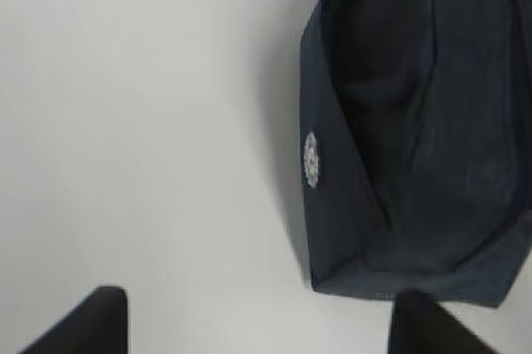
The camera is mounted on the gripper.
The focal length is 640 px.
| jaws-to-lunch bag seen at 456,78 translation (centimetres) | right 8.8 / up 0.0 / forward 17.2 |
